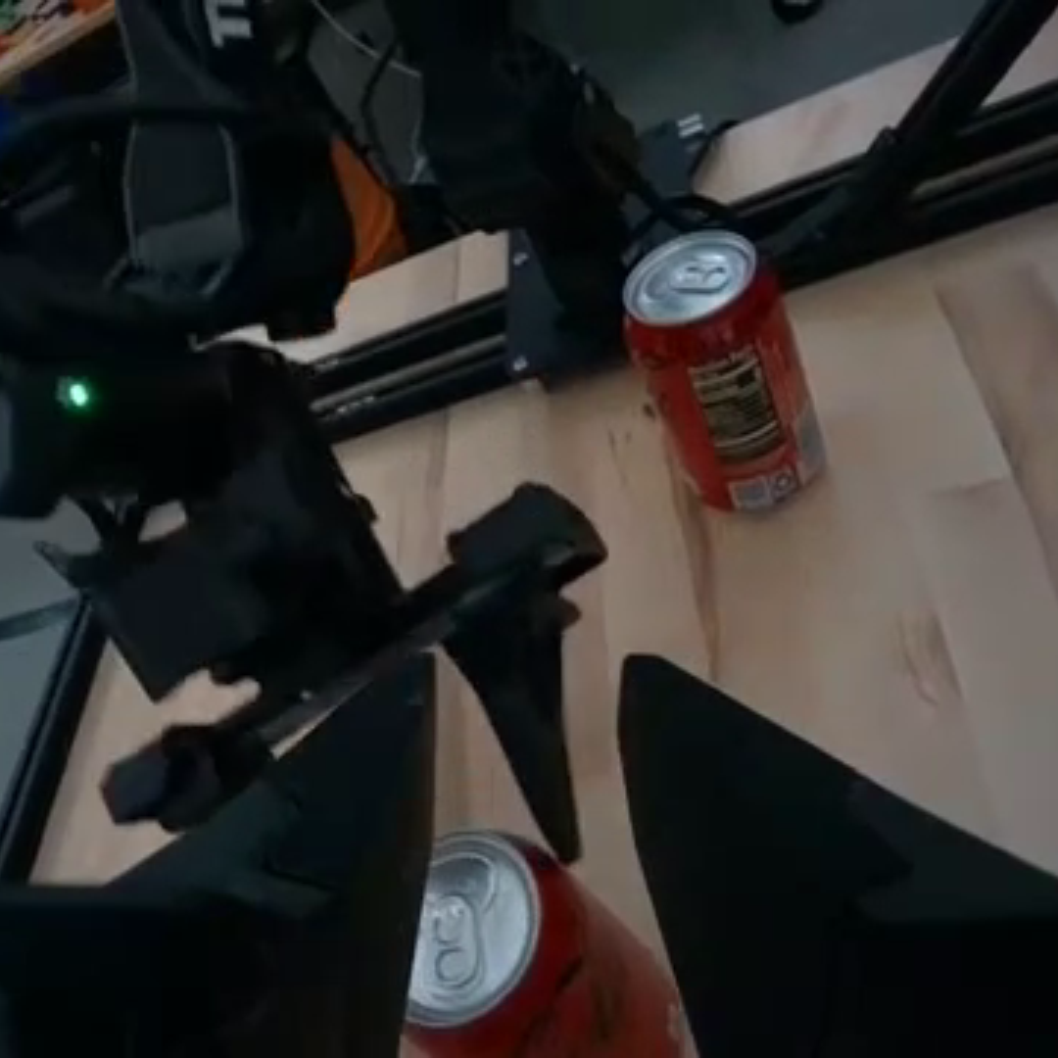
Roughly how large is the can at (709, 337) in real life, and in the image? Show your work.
Physical span ≈ 12.6 cm
Opposite edges: (681, 235), (758, 510)
Apparent span = √((758 − 681)² + (510 − 235)²) = 286 px
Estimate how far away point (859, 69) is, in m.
2.118
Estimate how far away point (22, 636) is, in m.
2.245
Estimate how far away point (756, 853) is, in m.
0.071
